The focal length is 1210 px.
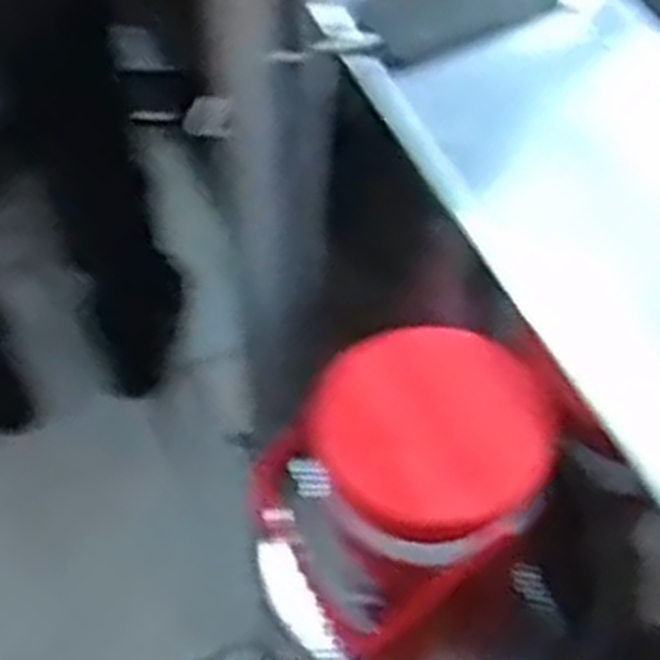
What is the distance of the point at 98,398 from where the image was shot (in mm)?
1646

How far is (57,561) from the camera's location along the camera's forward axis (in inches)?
64.65

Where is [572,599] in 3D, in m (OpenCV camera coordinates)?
(0.186, 0.205, 0.926)

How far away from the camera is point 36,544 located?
5.381 ft

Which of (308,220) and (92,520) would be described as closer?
(308,220)

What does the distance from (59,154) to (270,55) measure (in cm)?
78.9

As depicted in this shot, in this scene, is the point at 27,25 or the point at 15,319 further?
the point at 15,319

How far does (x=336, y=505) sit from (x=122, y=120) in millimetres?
838

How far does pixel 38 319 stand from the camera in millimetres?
1600

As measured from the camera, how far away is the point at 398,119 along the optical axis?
2.869 ft

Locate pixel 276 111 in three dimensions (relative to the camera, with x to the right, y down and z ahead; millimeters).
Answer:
(-33, -140, 772)

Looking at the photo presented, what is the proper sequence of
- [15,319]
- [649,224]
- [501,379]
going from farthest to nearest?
[15,319] > [649,224] > [501,379]

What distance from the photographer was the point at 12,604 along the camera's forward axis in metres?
1.621

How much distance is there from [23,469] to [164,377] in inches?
8.49

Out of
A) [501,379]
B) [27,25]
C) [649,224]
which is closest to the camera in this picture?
[501,379]

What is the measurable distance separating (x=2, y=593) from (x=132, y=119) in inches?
25.18

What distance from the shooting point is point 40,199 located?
1.517 meters

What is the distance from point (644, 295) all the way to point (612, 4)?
0.229m

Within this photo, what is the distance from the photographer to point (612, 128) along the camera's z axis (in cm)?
94.5

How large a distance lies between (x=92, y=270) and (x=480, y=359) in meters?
0.896

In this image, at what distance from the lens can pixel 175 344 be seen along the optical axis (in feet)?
5.352

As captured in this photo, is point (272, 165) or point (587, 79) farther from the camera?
point (587, 79)

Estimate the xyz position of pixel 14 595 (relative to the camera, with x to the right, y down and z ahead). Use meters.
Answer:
(-0.407, 0.342, 1.624)
